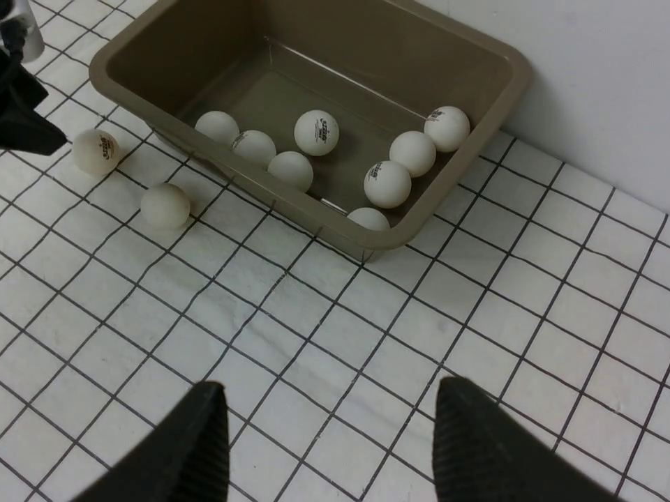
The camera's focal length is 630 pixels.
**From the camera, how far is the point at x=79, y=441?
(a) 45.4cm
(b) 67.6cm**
a

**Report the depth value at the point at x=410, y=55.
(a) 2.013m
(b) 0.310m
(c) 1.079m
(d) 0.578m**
d

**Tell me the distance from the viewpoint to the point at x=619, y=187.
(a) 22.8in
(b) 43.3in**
a

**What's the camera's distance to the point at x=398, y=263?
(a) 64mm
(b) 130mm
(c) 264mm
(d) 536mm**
d

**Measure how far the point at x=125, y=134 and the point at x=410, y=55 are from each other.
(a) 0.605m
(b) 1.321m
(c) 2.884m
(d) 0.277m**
d

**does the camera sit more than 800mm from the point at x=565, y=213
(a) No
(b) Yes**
a

